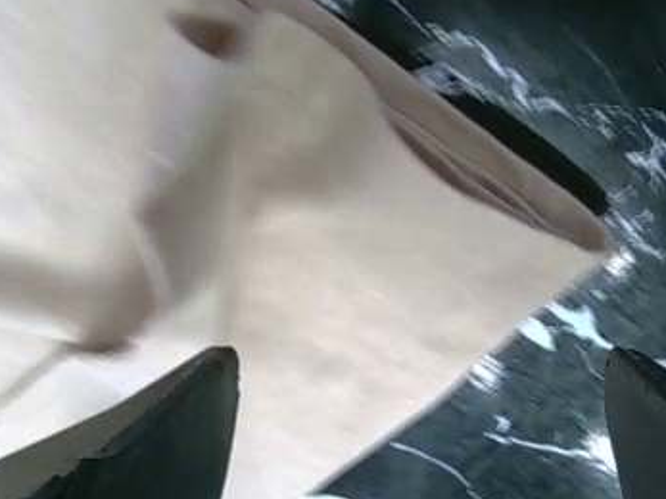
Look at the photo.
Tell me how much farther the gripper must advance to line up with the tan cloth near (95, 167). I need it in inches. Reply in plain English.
Measured along the approach axis, the fingertips are short of the tan cloth near (95, 167) by 2.4 in.
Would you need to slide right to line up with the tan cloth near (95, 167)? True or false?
False
